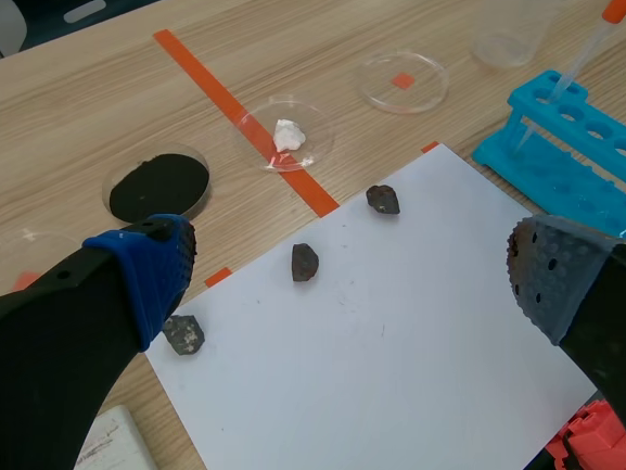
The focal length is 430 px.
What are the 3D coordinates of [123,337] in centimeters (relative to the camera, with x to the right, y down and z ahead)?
(-3.9, 2.1, 8.8)

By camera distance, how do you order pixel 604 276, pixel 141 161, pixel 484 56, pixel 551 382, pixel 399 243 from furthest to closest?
pixel 484 56, pixel 141 161, pixel 399 243, pixel 551 382, pixel 604 276

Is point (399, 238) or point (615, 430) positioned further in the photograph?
point (399, 238)

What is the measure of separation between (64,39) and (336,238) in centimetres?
40.6

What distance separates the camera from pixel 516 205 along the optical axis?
342 mm

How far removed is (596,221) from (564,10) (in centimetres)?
33.0

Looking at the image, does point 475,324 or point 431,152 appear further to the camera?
point 431,152

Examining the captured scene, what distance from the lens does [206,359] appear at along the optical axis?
10.88 inches

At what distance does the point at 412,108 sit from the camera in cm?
40.8

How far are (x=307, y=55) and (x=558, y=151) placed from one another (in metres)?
0.264

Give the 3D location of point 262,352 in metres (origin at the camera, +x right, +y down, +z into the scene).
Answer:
(-0.033, 0.077, 0.279)

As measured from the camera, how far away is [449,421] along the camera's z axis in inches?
10.03

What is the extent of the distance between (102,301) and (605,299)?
9.6cm

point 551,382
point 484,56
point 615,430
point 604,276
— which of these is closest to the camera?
point 604,276

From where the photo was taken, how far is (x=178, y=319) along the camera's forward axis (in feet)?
0.887

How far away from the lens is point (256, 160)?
0.372m

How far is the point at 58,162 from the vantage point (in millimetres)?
375

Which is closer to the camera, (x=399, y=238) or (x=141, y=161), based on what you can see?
(x=399, y=238)

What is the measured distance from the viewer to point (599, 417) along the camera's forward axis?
9.64 inches

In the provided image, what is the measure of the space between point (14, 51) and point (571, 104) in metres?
1.127

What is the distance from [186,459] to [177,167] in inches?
8.97

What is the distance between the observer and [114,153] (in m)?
0.380

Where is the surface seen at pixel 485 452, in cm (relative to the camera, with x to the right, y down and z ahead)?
(10.0, 12.6, 24.5)
